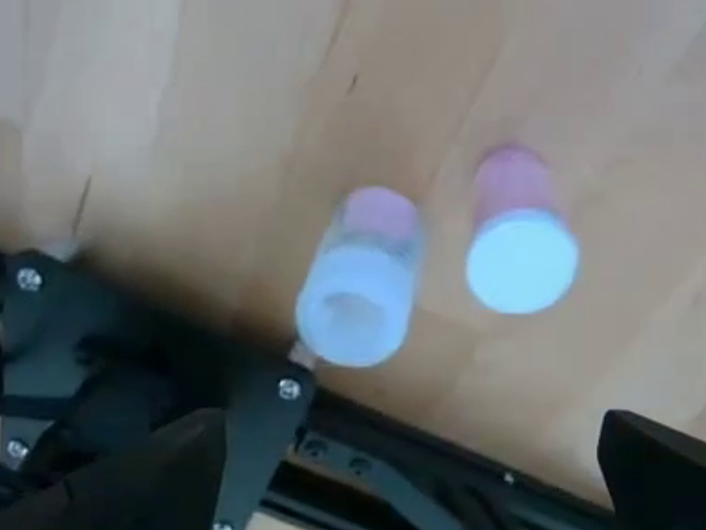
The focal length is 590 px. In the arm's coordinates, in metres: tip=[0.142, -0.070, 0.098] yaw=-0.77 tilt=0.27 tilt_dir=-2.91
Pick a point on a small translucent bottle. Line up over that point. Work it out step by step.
Small translucent bottle: pixel (355, 301)
Spot straight below the gripper: (437, 209)
Offset right in the image ≈ -0.020 m
Offset up in the image ≈ -0.004 m
Image right, in the arm's axes = (cos(yaw), sin(yaw)) = (cos(-0.77), sin(-0.77)) = (0.718, -0.696)
Image up, in the arm's axes = (-sin(yaw), cos(yaw)) = (0.696, 0.718)
Move = offset right × image right + offset up × image up = -0.020 × (0.718, -0.696) + (-0.004) × (0.696, 0.718) = (-0.017, 0.011) m
Target = tip + move = (0.142, -0.070) + (-0.017, 0.011) = (0.125, -0.059) m
Length of the move = √((-0.017)² + 0.011²) = 0.02025 m
Already lined up (within 0.02 m)? 0.02025 ≥ 0.02, so no
